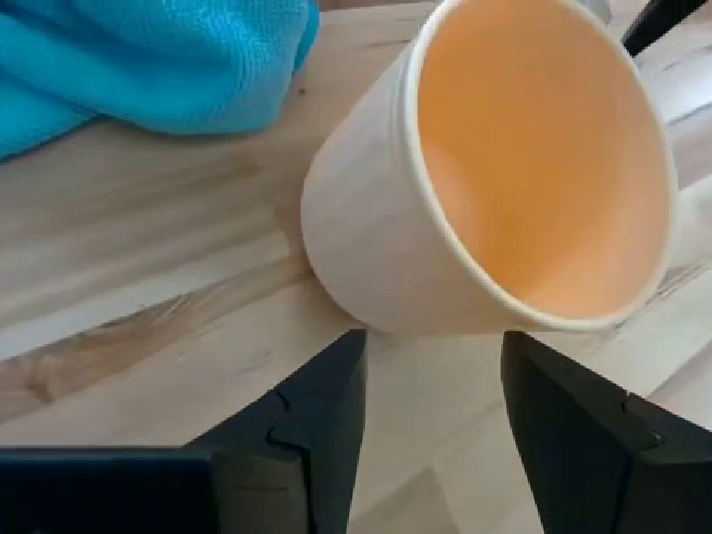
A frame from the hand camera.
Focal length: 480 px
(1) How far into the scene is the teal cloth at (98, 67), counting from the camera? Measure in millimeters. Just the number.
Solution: 138
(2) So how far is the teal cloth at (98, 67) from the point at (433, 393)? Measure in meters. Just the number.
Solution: 0.156
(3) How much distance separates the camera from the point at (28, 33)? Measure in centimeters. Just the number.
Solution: 13.3
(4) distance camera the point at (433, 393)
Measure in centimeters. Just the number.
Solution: 19.1
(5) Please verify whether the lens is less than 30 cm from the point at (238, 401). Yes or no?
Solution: Yes.
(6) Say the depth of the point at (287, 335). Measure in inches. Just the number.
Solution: 6.7
